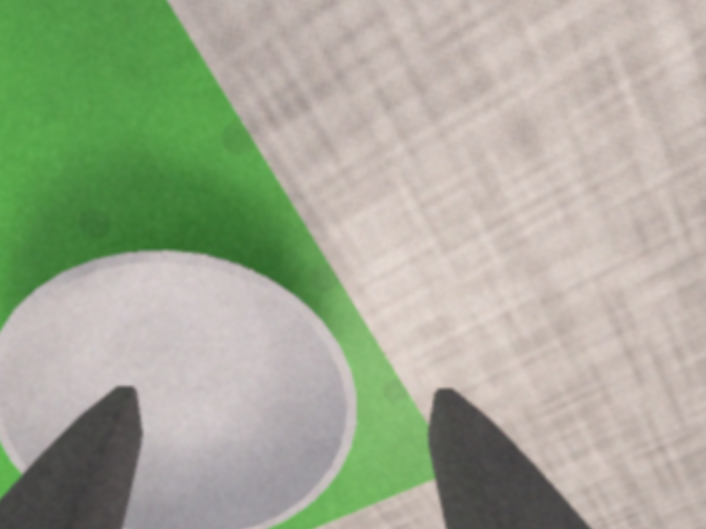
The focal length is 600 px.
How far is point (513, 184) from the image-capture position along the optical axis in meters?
0.183

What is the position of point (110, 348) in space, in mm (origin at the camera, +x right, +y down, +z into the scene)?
(-80, 28, 187)

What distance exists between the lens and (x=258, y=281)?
15.5 cm

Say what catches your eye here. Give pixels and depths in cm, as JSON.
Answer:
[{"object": "bowl", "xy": [199, 382], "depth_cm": 19.6}]

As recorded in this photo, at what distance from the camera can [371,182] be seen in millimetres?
177

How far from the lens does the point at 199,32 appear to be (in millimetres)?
154

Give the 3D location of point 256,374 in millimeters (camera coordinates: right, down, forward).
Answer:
(-33, 37, 197)

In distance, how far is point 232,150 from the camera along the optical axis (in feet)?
0.552

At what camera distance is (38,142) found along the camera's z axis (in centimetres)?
16.0

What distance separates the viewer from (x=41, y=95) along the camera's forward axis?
0.509ft

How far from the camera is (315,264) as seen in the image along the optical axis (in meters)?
0.187
